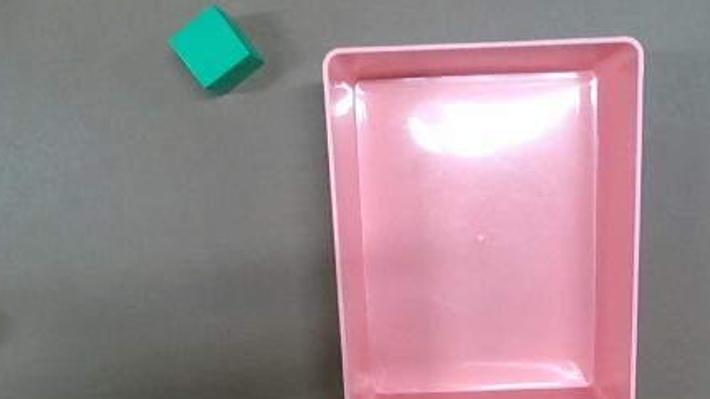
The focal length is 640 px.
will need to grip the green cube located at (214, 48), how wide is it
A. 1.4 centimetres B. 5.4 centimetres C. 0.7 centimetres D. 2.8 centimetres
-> B
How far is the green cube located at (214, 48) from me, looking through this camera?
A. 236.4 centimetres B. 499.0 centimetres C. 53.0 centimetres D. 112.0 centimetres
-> C
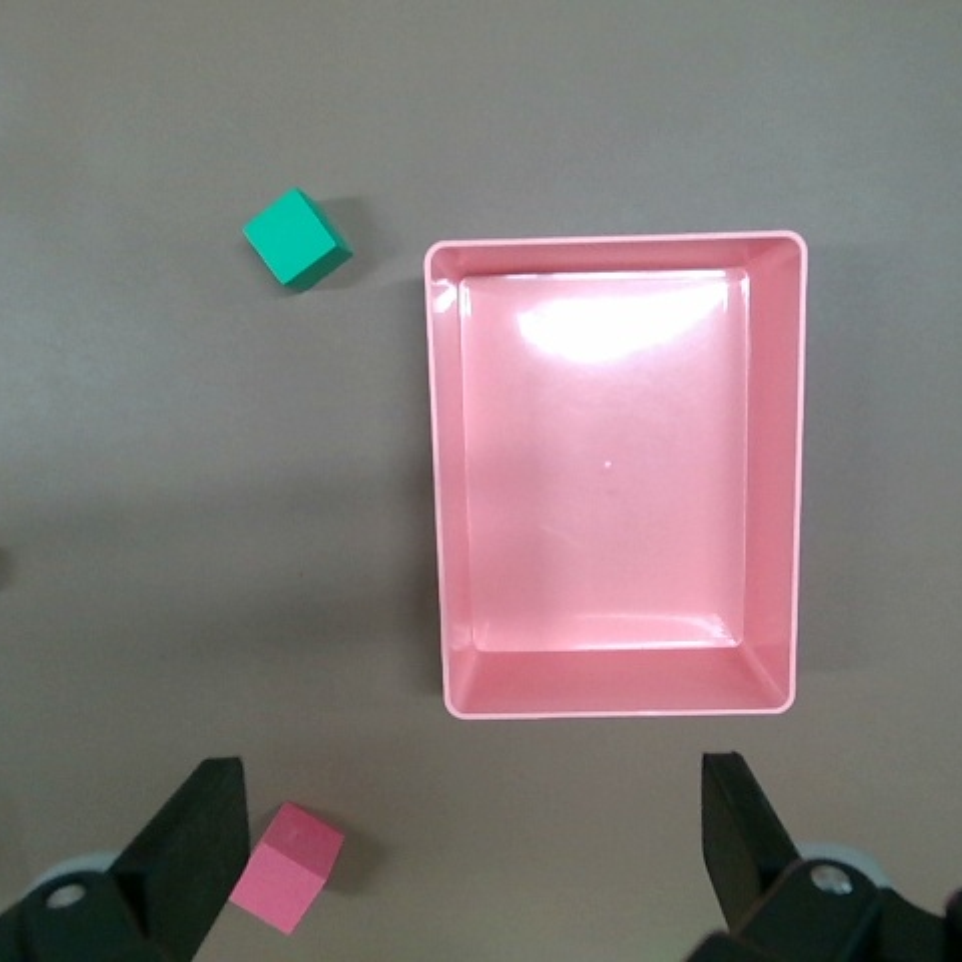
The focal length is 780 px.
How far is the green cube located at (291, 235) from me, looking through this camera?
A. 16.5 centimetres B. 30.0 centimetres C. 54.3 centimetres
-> C
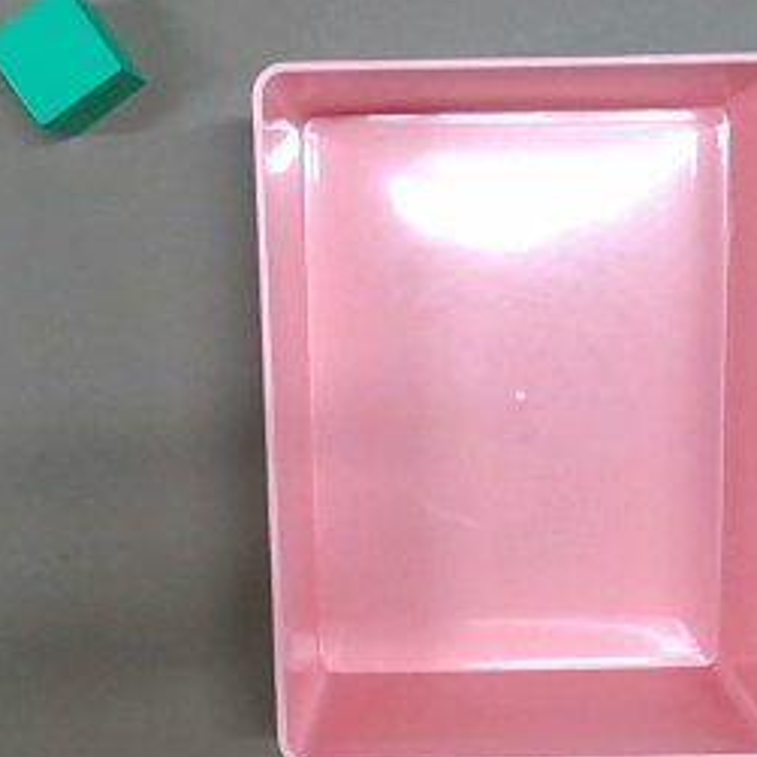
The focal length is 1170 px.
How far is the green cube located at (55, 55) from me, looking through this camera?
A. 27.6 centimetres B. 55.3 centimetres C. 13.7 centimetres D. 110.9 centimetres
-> B
